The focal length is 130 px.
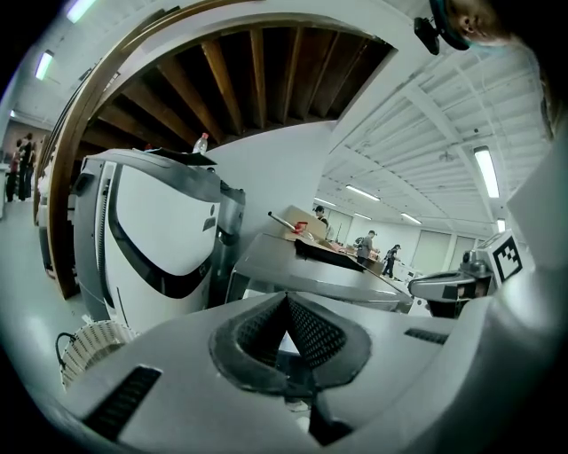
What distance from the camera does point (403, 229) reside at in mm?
4348

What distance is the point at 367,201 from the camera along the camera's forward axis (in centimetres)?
435.0

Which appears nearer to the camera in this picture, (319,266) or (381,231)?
(319,266)

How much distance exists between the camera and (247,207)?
1.62 metres

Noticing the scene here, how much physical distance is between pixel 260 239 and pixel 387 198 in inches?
177.36

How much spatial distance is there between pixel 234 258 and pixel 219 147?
1341 mm

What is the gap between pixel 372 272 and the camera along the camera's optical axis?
575 millimetres

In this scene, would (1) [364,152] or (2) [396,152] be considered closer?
(2) [396,152]

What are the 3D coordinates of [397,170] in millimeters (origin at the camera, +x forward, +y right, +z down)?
(2156, 2309, -1157)

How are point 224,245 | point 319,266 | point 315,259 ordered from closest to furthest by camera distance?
point 319,266 < point 315,259 < point 224,245

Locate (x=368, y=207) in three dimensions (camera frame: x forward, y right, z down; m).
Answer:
(4.672, 3.256, -0.734)

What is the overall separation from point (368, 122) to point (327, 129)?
1.880ft

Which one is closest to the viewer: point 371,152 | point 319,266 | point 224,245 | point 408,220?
point 319,266

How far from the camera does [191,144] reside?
1.20 meters

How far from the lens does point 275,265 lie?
1.171 ft

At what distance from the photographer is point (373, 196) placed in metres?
3.54

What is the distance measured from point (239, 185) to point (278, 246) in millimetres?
1261

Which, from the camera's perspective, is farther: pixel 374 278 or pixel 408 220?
pixel 408 220

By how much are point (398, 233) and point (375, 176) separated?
328.4 centimetres

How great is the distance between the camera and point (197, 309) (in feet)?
1.71

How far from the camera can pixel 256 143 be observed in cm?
147.1

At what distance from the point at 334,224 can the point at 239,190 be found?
4.30m

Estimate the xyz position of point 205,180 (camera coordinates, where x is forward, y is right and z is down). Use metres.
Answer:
(0.464, -0.309, -0.182)
